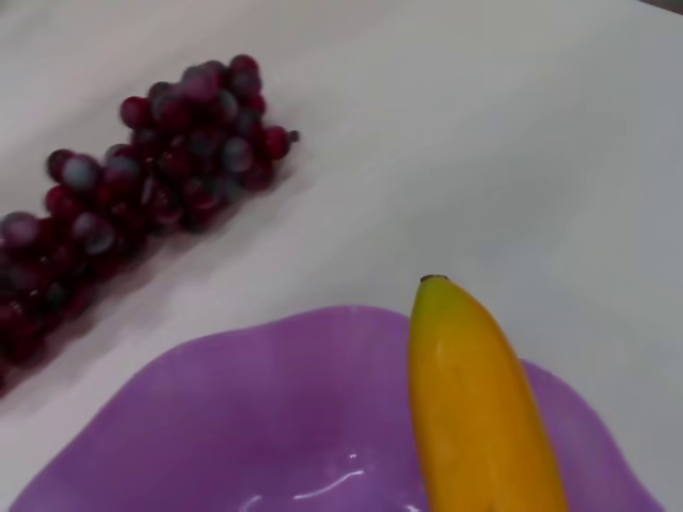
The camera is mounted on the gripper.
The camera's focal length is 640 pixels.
| sensor-to-surface at (297, 361) distance | 10 inches |
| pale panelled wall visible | NO |
| point-to-point distance the surface at (552, 246)–the plate seen at (266, 416) | 6 inches |
